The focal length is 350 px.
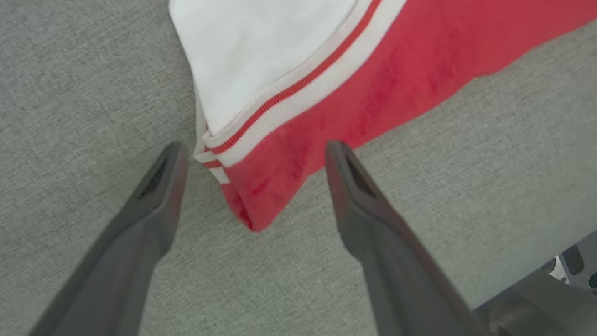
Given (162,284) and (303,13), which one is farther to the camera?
(162,284)

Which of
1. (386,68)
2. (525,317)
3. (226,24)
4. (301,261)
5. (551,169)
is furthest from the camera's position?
(525,317)

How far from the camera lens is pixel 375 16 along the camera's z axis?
133 mm

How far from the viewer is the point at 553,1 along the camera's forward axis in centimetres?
16.2

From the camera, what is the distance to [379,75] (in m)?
0.148

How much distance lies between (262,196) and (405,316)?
0.092 meters

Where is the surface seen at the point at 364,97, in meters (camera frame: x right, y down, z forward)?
(0.028, -0.030, 0.150)

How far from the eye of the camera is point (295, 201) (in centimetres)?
16.6

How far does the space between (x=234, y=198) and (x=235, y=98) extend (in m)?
0.046

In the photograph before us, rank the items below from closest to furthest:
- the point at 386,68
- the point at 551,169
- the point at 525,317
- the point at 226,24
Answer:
the point at 226,24, the point at 386,68, the point at 551,169, the point at 525,317

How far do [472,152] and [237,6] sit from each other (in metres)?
0.133

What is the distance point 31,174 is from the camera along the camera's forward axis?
0.437 ft

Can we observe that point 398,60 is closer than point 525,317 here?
Yes

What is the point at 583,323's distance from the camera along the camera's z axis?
367 millimetres

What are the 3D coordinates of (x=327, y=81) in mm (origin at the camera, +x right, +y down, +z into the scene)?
(11, -33, 132)

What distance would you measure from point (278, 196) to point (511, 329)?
35.8 centimetres

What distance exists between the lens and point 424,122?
0.171 meters

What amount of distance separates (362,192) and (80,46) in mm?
121

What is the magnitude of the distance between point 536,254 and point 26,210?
27.3 cm

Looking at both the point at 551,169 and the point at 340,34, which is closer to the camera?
the point at 340,34

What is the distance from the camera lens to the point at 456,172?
0.606ft

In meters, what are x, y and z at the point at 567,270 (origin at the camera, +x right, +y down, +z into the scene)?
(0.348, 0.132, 0.513)

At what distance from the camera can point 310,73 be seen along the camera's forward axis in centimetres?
13.1
